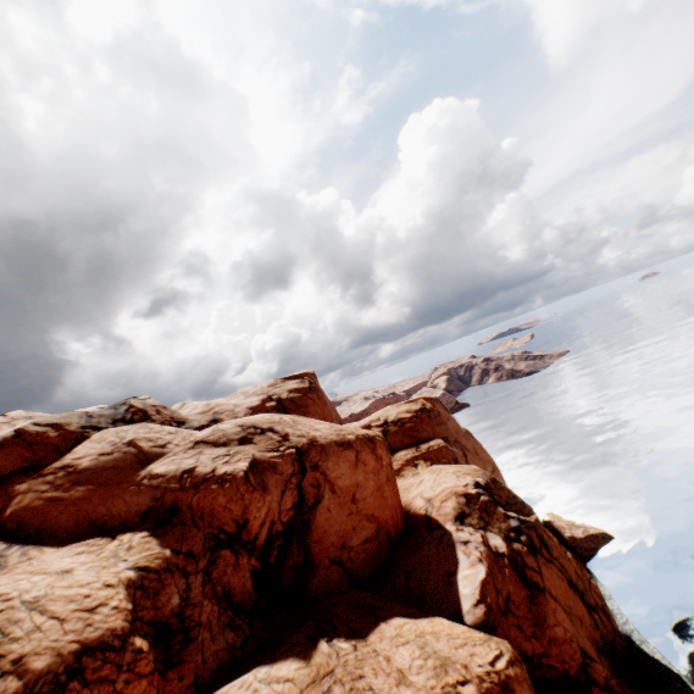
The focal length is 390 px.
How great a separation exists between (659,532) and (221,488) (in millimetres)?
43520

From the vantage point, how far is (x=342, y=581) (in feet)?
79.2

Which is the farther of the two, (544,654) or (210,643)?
(544,654)

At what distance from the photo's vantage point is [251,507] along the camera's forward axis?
2082 centimetres

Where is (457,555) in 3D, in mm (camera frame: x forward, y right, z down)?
(23071, 6613, 12609)

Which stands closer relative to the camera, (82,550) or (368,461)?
(82,550)

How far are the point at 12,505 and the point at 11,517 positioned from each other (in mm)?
650

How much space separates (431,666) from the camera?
50.7ft

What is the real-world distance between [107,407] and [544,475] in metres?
59.5

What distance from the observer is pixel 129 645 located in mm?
13281

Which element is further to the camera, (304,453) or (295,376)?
(295,376)

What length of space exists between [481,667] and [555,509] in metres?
41.1

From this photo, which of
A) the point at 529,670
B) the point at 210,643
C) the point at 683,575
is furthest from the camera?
the point at 683,575

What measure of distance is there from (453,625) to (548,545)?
11881 mm

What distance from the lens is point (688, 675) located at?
83.5 ft

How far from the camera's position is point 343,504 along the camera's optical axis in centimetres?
2561

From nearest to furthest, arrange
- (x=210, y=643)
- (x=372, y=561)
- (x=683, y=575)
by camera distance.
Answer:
(x=210, y=643)
(x=372, y=561)
(x=683, y=575)

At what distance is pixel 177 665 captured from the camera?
1505 centimetres

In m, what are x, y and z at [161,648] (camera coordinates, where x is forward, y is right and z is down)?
(15.38, -7.57, 12.36)

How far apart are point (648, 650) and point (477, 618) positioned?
19206 mm

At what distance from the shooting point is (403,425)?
153 ft

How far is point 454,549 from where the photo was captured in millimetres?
23697

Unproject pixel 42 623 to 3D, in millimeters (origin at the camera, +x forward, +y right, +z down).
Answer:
(12264, -9959, 9102)
